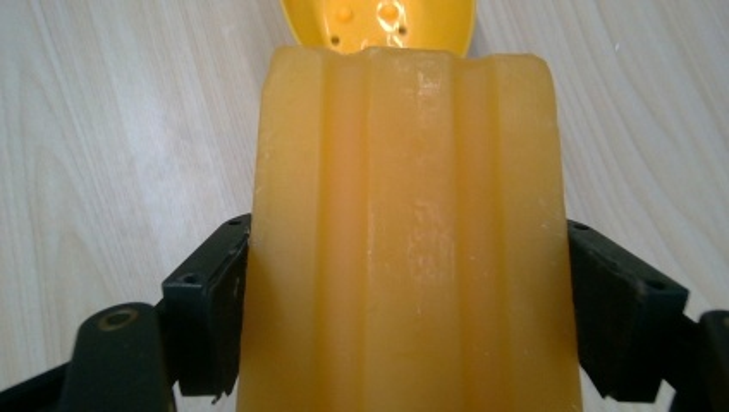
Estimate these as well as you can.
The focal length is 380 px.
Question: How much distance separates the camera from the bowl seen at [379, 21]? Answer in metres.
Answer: 0.191 m

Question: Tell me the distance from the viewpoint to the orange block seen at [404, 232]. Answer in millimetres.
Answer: 77 mm

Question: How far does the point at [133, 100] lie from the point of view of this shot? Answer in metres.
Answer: 0.185 m

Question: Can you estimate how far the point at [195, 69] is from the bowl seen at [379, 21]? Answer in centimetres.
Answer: 9.7 cm

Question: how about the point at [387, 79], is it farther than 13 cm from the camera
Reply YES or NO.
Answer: NO

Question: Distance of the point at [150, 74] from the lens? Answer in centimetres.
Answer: 18.7 cm

